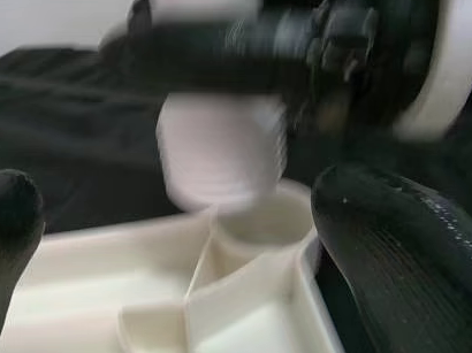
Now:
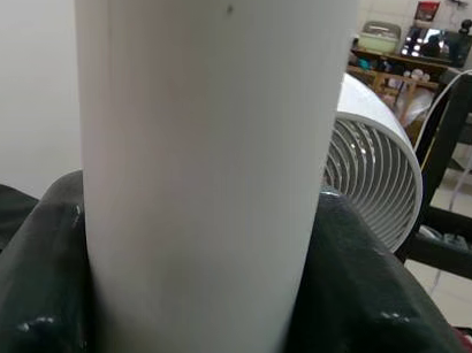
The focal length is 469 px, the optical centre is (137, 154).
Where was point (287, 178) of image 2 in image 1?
moved
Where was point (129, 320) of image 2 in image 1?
moved
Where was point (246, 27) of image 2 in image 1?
out of view
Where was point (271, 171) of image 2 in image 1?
moved
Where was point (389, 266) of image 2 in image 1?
on the gripper
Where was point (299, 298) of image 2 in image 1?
on the gripper
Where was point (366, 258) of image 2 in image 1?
on the gripper
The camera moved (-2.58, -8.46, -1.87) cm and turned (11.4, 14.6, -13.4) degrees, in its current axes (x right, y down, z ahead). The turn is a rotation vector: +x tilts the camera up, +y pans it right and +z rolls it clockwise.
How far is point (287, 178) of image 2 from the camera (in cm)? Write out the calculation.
In image 1: it moved, so can't triangulate
Depth by eye ≈ 5.5 cm
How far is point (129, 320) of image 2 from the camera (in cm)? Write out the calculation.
In image 1: it moved, so can't triangulate
Depth by eye ≈ 6.3 cm
